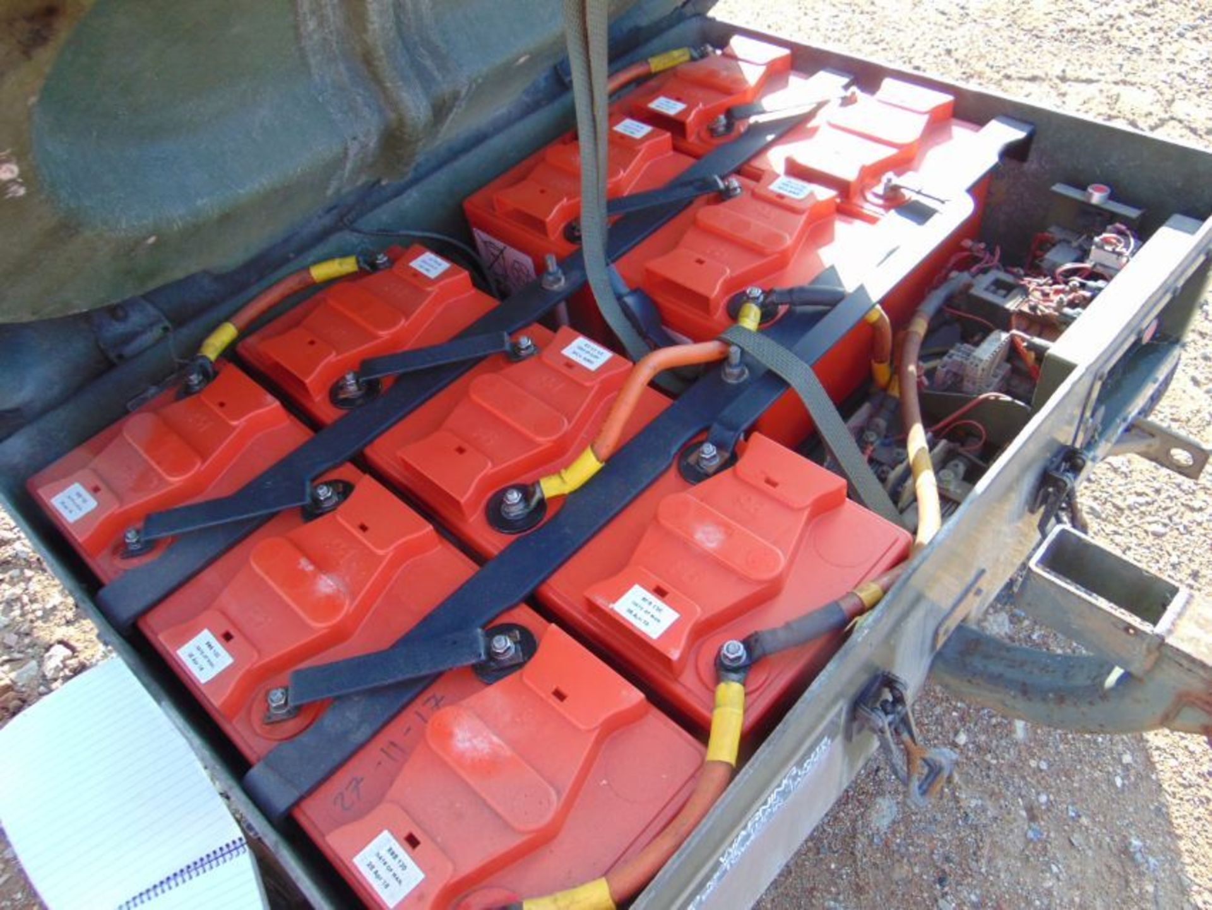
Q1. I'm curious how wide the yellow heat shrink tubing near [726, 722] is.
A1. around 0.8 in

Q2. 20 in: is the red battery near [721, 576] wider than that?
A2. no

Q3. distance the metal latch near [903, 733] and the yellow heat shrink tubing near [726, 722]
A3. around 6.2 in

